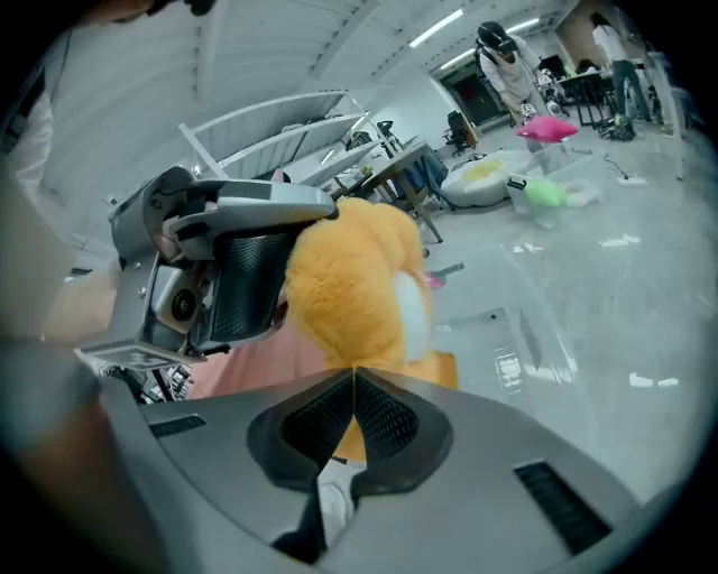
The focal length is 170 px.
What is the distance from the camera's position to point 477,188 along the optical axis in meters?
1.006

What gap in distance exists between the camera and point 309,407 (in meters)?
0.064

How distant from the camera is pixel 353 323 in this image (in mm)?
114

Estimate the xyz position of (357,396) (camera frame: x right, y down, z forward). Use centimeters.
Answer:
(0.1, 7.4, 9.8)

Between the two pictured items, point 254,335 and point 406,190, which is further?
point 406,190

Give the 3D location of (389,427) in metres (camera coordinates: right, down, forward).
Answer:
(0.017, 0.073, 0.069)

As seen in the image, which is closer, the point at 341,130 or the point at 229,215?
the point at 229,215

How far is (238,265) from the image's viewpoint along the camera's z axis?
9.9 centimetres

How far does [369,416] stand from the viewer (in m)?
0.086

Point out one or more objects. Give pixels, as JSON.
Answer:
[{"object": "pillow", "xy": [548, 129]}]

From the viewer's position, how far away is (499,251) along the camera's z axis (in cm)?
44.4

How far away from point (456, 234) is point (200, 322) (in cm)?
140.1

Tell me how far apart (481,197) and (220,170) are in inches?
74.69

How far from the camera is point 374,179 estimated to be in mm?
1048

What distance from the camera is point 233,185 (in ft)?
0.265

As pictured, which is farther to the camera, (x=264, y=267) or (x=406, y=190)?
(x=406, y=190)

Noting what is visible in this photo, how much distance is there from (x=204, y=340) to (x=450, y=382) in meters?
0.569

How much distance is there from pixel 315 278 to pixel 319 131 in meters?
2.124
